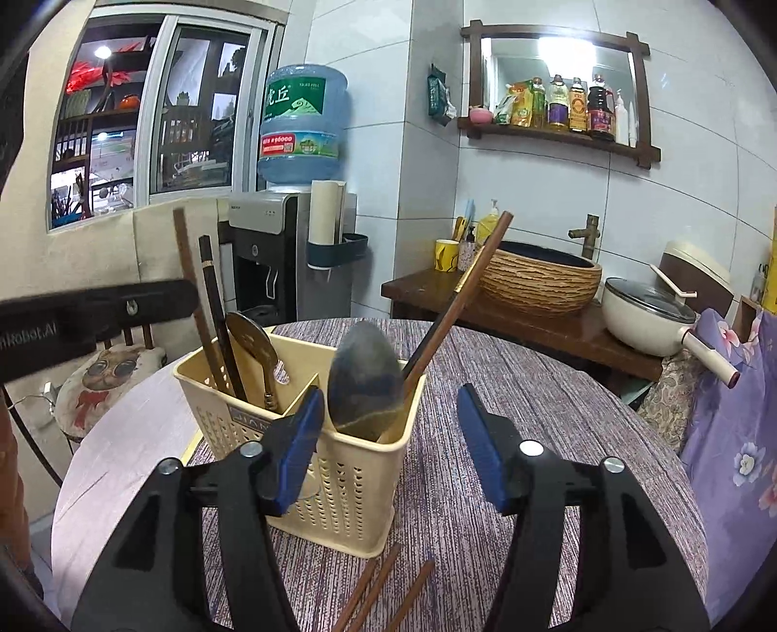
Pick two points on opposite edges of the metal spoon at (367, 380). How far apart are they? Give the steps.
Physical size ≈ 3.4 cm
Opposite edges: (328, 380), (402, 380)
Apparent size = 402 − 328 = 74 px
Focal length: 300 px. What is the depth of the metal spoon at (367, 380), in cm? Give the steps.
Depth = focal length × physical size ÷ apparent size = 300 × 3.4 ÷ 74 = 13.8 cm
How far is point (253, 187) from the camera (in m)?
0.933
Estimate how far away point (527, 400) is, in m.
0.378
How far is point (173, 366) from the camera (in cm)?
37.2
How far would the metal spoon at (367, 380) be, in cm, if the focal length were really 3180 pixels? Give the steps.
Depth = focal length × physical size ÷ apparent size = 3180 × 3.4 ÷ 74 = 146.1 cm
